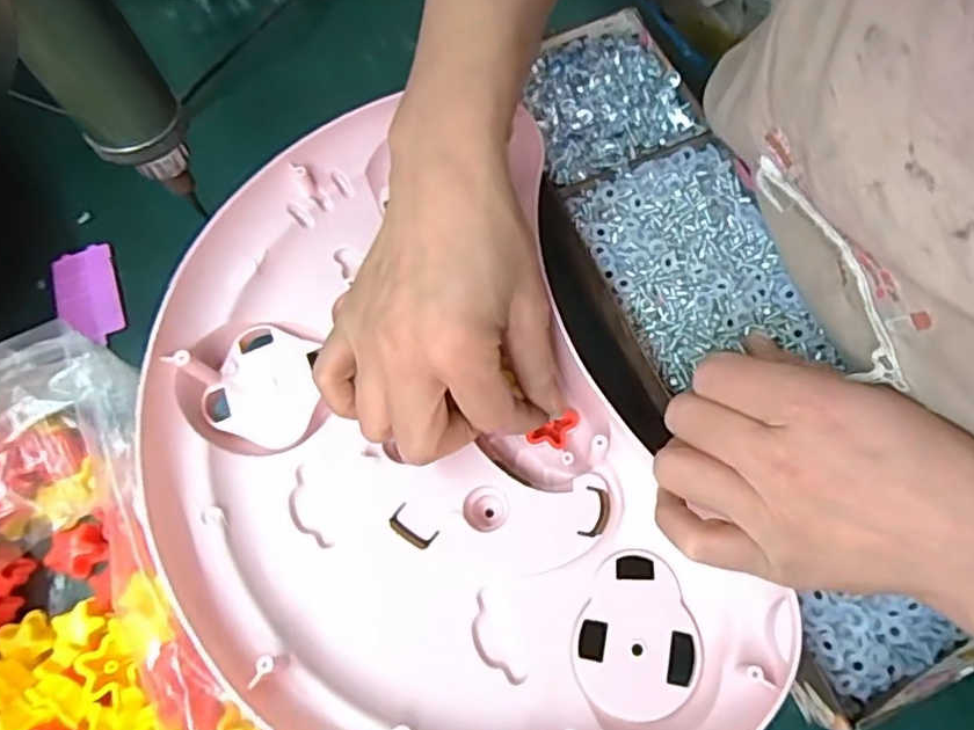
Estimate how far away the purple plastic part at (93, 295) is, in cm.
39.8
